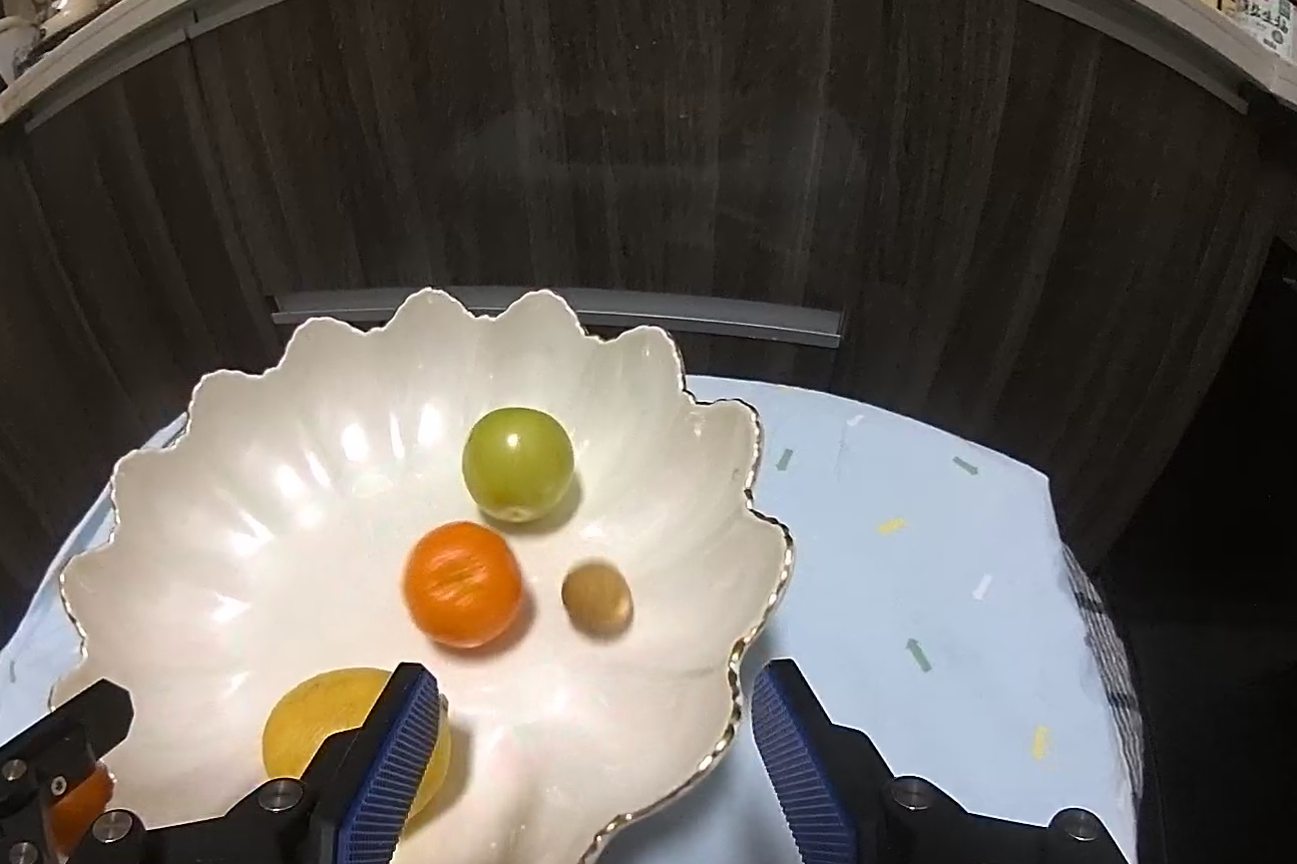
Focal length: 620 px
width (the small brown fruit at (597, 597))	1.0 inches.
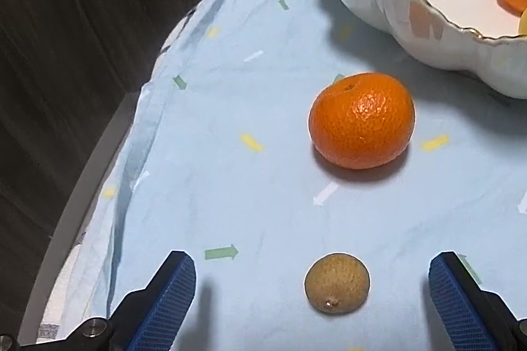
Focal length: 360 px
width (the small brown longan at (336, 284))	0.9 inches.
